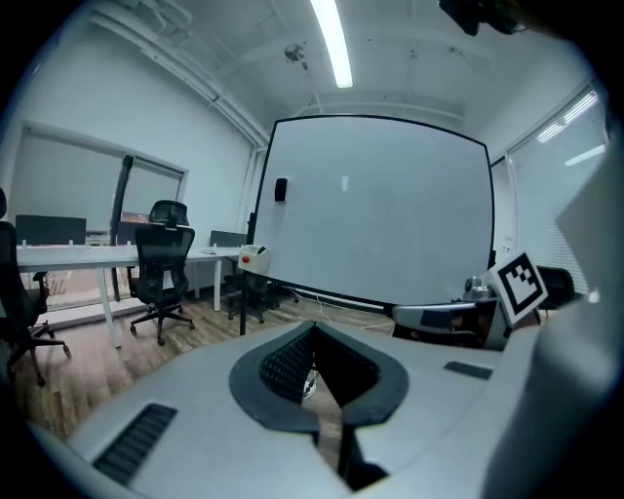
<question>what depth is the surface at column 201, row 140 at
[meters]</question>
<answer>around 1.519 meters</answer>
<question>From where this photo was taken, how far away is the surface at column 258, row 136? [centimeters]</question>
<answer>around 221.3 centimeters</answer>
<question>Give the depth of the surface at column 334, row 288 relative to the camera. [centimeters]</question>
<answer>around 62.2 centimeters</answer>
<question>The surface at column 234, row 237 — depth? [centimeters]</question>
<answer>around 237.3 centimeters</answer>
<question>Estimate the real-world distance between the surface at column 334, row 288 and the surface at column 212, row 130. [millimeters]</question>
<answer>around 2707 millimeters</answer>
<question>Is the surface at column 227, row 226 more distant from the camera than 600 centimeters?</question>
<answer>no</answer>
